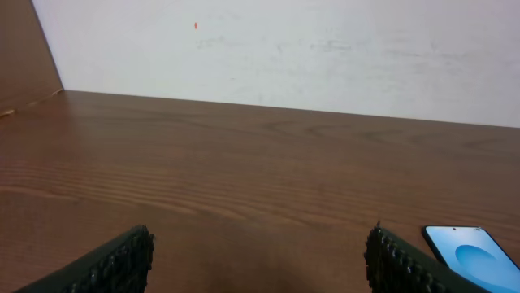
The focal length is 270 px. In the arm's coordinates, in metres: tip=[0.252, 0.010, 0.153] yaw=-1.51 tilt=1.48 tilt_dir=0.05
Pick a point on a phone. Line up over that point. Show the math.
Phone: at (465, 247)
Where the gripper would land: below the image
Gap right in the image ≈ 0.233 m
Gap up in the image ≈ 0.124 m
Image right, in the arm's axes = (cos(yaw), sin(yaw)) = (cos(-1.51), sin(-1.51)) = (0.061, -0.998)
Image up, in the arm's axes = (-sin(yaw), cos(yaw)) = (0.998, 0.061)
Move = gap right × image right + gap up × image up = 0.233 × (0.061, -0.998) + 0.124 × (0.998, 0.061) = (0.138, -0.225) m
New position = tip + move = (0.252, 0.010) + (0.138, -0.225) = (0.390, -0.215) m
Length of the move = √(0.138² + (-0.225)²) = 0.264 m
Lined up before moving (within 0.02 m)? 0.264 ≥ 0.02, so no
